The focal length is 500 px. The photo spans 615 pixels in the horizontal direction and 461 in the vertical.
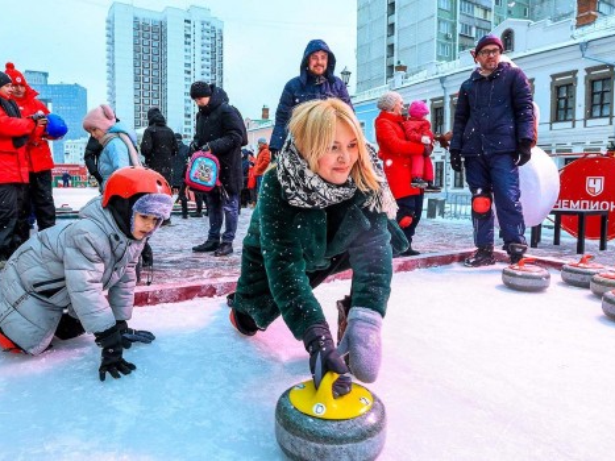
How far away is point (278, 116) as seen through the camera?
402 cm

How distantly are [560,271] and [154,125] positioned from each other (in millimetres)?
5667

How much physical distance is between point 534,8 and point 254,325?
55.7 metres

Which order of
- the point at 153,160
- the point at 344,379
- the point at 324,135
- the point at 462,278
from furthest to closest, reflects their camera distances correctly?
the point at 153,160
the point at 462,278
the point at 324,135
the point at 344,379

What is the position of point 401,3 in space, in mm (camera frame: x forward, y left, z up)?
(47699, -9062, 21969)

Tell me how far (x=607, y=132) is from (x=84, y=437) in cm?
2153

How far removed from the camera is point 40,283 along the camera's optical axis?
186 cm

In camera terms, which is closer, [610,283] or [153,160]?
[610,283]

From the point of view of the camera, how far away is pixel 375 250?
1698 mm

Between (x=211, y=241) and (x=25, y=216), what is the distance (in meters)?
1.56

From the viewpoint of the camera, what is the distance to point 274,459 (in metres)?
1.23

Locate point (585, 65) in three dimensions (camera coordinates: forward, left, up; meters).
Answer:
(19.32, -11.01, 6.54)

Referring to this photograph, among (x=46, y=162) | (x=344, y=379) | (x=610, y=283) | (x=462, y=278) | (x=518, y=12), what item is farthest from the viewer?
(x=518, y=12)

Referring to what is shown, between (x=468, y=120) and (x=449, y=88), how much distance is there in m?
21.5

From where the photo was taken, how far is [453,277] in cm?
353

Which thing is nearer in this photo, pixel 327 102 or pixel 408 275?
pixel 327 102

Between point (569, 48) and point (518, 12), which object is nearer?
point (569, 48)

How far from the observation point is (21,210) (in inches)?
158

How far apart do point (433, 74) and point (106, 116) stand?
23.9 meters

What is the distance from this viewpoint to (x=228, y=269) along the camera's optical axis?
147 inches

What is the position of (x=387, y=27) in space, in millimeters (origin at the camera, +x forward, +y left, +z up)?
(49260, -8038, 20305)

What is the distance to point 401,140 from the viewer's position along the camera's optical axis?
4.77m

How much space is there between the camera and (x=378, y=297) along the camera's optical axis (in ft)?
5.19
